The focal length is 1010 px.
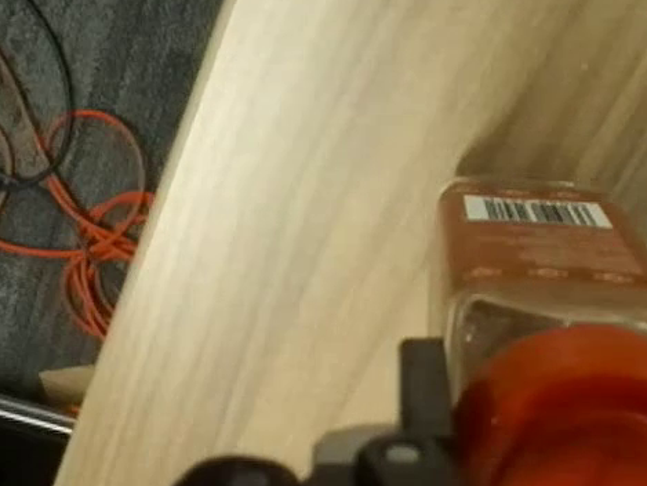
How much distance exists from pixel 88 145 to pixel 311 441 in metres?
1.188

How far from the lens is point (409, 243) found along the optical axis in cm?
25.9

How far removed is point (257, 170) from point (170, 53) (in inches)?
44.77

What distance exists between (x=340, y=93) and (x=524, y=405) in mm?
121

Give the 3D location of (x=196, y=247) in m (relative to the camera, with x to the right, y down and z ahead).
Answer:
(-0.033, 0.001, 0.266)

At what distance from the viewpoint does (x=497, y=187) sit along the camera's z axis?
231 millimetres

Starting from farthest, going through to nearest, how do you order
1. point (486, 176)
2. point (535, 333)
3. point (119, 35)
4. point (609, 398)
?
point (119, 35) > point (486, 176) > point (535, 333) > point (609, 398)

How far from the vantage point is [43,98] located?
4.576 ft

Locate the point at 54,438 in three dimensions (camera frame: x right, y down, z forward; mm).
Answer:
(-387, 284, 1492)

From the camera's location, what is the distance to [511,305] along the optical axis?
16.7 centimetres

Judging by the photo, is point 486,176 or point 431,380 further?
point 486,176

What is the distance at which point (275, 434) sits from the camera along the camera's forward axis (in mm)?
286

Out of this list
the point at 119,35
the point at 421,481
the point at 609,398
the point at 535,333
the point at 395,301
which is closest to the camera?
the point at 421,481

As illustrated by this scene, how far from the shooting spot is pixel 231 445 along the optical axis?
0.947 feet

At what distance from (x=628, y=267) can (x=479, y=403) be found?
4.8 centimetres

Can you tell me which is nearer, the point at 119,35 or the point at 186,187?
the point at 186,187

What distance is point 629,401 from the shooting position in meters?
0.142

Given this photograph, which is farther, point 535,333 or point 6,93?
point 6,93

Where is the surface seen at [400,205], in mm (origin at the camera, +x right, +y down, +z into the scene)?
(20, -10, 256)

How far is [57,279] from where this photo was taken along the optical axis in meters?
1.500

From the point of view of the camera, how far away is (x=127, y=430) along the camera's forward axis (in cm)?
29.0

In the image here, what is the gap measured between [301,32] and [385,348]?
0.087 metres
